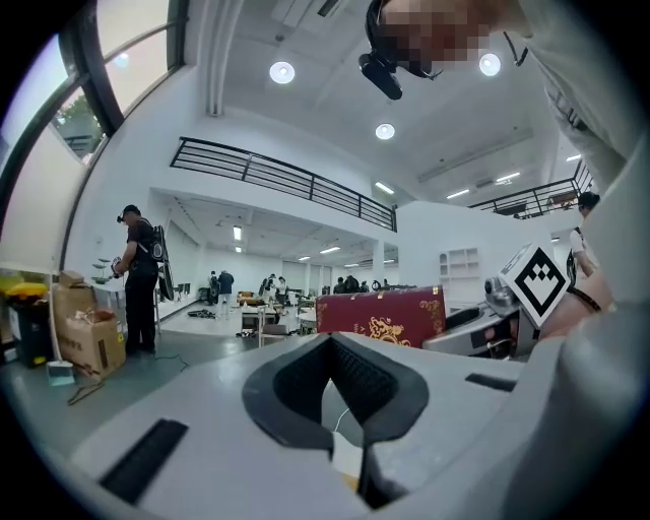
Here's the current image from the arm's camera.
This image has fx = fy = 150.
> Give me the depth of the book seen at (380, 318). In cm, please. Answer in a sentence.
The distance from the camera to the book seen at (380, 318) is 22.1 centimetres.
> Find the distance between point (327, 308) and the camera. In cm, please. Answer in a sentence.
The camera sees point (327, 308) at a depth of 28.3 centimetres.
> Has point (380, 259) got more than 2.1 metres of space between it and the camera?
Yep.
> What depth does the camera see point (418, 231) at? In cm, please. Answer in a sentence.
Point (418, 231) lies at roughly 413.6 centimetres from the camera.
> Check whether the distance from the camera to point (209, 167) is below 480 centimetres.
Yep.
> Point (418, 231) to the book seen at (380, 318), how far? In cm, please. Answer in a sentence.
The distance of point (418, 231) from the book seen at (380, 318) is about 483.6 centimetres.
